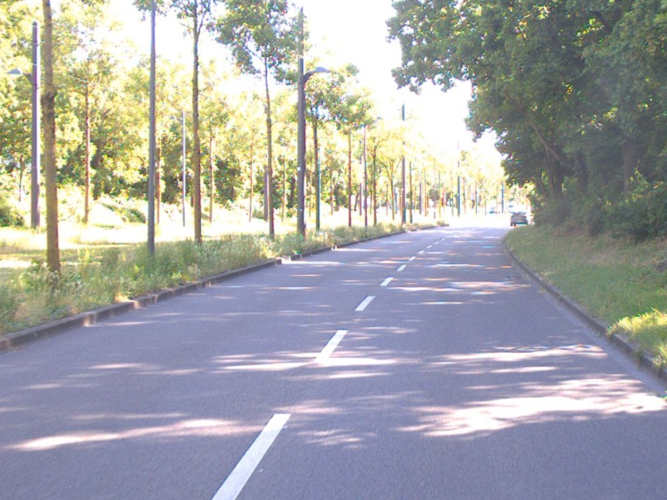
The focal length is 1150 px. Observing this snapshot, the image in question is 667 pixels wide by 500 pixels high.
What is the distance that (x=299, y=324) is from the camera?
15513 mm

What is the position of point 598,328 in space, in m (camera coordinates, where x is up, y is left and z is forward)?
(-0.99, -3.49, 15.05)

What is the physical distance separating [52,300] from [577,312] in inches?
298

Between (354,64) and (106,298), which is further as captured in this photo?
(354,64)

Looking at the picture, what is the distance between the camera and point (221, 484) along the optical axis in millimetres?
6538

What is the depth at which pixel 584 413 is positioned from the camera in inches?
342

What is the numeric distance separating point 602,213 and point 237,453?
25645mm

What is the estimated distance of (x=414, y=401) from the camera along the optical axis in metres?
9.45

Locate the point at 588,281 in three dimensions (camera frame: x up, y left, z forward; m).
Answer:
(-0.51, -4.36, 19.49)

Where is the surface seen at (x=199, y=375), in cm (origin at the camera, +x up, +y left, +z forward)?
(-109, 121, 1074)

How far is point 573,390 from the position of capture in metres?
9.96

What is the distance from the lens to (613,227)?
26194 millimetres

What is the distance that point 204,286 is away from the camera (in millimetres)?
22122

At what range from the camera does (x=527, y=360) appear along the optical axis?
39.0 ft

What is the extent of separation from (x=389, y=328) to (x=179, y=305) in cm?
469

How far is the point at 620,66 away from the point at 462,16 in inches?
623

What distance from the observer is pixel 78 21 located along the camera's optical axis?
4665cm

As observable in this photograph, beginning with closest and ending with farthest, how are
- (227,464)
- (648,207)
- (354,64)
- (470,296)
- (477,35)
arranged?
(227,464) → (470,296) → (648,207) → (477,35) → (354,64)

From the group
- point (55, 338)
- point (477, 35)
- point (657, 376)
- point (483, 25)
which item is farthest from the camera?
point (477, 35)

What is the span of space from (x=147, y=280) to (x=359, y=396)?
9880 millimetres

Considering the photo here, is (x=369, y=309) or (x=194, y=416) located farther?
(x=369, y=309)

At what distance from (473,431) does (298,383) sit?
2.61 metres
